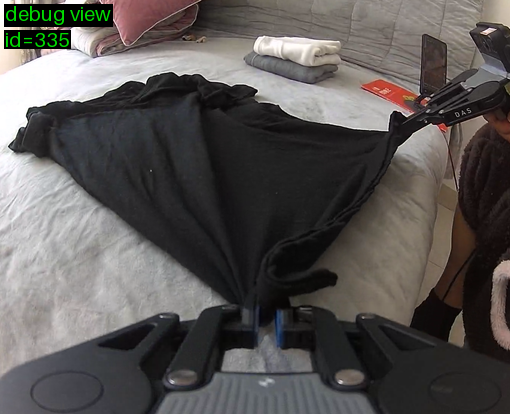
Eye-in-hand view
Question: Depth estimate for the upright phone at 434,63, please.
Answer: about 20.3 inches

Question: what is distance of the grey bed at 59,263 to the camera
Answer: about 7.0 inches

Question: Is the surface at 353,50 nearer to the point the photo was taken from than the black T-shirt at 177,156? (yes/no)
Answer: no

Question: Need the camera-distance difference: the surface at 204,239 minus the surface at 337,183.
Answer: about -2.7 inches

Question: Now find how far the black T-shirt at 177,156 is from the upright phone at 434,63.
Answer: about 24.6 inches

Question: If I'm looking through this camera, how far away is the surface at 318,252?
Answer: about 7.3 inches

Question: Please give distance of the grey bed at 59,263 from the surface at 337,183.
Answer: about 10.2 inches

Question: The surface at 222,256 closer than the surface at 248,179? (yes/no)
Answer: yes

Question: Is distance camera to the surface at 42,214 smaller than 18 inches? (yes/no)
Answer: yes

